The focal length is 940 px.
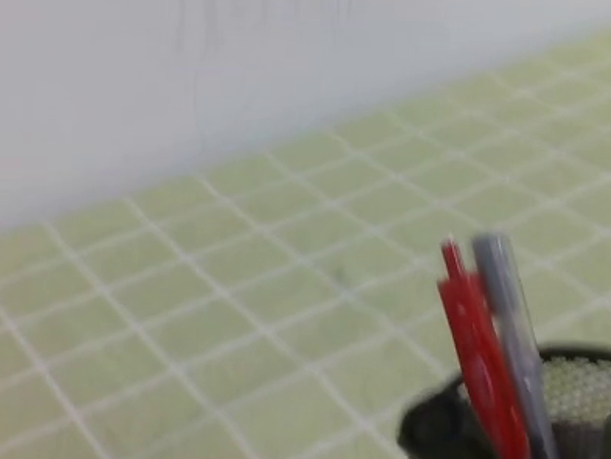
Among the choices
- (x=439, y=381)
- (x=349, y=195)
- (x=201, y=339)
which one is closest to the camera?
(x=439, y=381)

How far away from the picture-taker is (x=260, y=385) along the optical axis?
40.7cm

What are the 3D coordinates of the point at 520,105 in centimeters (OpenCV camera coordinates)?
(14.2, -8.2, 63.2)

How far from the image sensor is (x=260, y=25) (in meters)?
0.57

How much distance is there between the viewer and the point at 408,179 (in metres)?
0.55

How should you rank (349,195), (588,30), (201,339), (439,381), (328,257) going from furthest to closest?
1. (588,30)
2. (349,195)
3. (328,257)
4. (201,339)
5. (439,381)

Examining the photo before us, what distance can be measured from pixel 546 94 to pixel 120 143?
0.29 m

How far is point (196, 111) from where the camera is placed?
573mm

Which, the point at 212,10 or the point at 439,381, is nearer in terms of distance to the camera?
the point at 439,381

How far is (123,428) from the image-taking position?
389 mm

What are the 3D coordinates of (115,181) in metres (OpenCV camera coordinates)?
(-0.112, -0.028, 0.562)

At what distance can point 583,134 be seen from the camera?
1.937ft

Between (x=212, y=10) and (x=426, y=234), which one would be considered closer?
(x=426, y=234)

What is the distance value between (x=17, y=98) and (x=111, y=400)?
192 millimetres

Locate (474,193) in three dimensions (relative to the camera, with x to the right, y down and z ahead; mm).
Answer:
(96, -20, 537)

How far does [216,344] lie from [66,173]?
16.9 centimetres

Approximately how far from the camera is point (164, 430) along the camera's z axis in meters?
0.39

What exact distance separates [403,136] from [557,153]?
0.10 meters

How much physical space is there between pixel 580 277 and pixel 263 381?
16.9 centimetres

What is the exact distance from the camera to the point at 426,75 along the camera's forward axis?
661mm

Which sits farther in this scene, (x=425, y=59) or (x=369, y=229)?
(x=425, y=59)

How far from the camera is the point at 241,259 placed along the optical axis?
1.615 ft

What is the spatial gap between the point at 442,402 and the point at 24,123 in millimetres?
383
